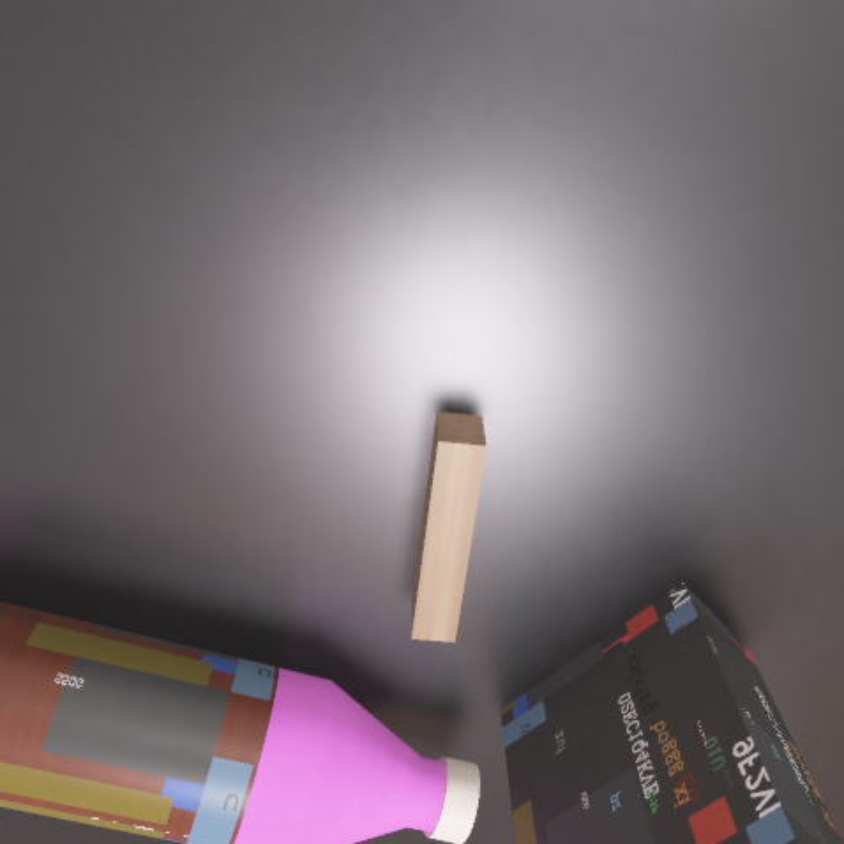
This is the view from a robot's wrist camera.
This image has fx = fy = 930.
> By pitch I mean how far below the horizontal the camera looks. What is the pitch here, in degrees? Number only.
64
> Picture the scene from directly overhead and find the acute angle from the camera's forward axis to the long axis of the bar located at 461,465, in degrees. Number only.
7
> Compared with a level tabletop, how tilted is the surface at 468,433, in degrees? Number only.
90
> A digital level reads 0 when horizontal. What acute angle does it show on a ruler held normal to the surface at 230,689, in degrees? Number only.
6
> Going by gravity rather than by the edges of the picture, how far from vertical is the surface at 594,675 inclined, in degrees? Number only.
0
